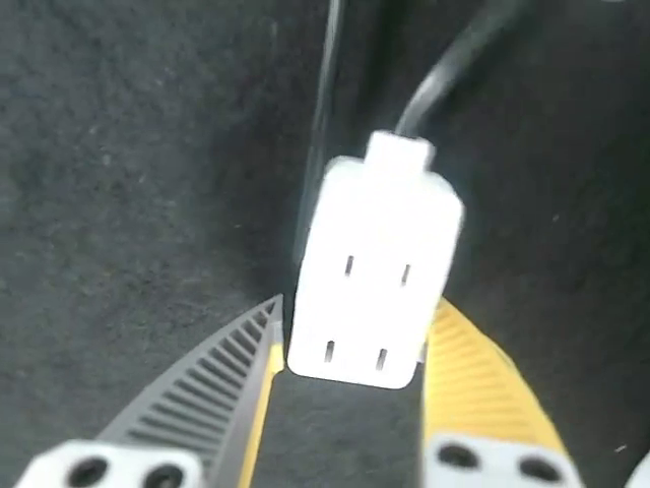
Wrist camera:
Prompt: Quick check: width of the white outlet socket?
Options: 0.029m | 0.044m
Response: 0.029m

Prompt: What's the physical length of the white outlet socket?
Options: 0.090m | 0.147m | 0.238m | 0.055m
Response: 0.055m

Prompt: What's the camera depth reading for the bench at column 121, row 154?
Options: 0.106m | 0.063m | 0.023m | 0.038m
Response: 0.106m

